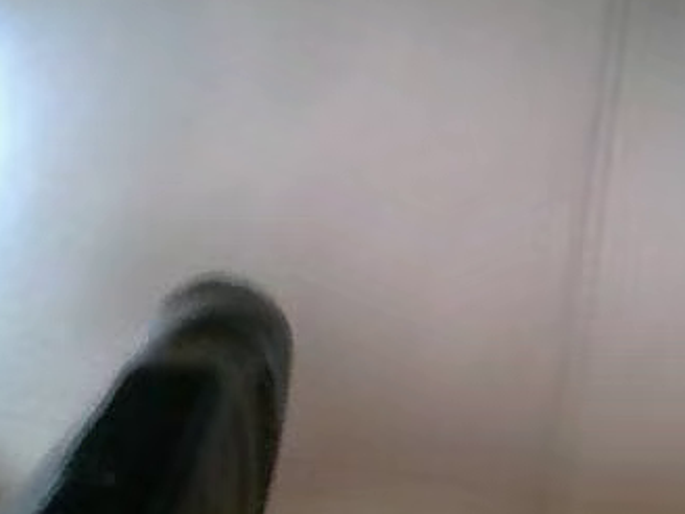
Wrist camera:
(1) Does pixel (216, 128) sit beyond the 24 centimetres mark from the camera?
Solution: yes
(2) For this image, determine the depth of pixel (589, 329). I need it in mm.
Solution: 533 millimetres
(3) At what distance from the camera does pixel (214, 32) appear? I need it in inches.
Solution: 21.2 inches
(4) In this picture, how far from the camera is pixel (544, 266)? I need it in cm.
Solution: 52.9 centimetres
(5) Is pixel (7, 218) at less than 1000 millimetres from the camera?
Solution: yes
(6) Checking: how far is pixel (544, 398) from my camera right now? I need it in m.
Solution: 0.551 metres
